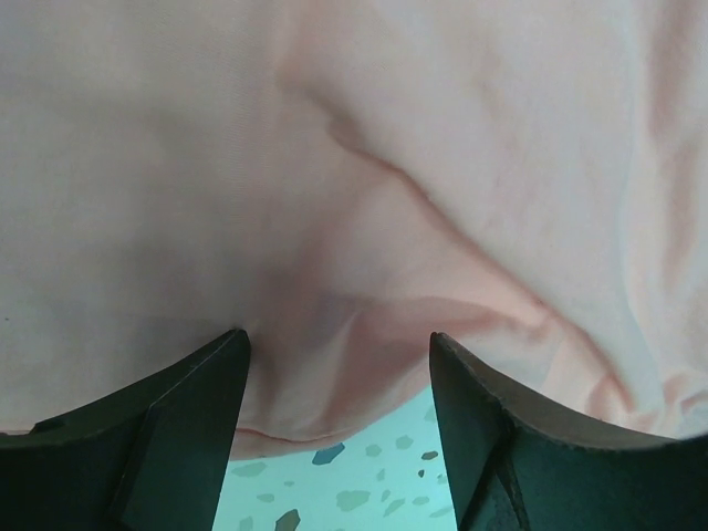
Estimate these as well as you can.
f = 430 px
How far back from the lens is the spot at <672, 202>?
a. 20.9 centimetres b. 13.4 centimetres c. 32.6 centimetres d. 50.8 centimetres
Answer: a. 20.9 centimetres
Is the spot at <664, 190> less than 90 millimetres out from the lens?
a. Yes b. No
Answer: b. No
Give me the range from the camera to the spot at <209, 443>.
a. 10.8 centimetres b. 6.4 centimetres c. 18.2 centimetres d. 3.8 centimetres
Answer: a. 10.8 centimetres
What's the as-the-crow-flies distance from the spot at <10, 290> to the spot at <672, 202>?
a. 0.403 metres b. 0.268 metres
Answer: b. 0.268 metres
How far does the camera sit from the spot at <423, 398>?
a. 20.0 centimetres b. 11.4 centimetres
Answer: a. 20.0 centimetres
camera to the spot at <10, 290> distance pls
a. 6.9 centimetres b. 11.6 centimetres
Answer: b. 11.6 centimetres
